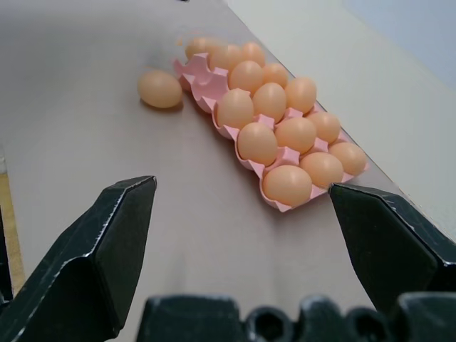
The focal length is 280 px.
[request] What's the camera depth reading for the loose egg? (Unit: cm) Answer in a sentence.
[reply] The range from the camera to the loose egg is 29.3 cm.
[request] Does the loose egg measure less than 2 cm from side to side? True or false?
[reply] false
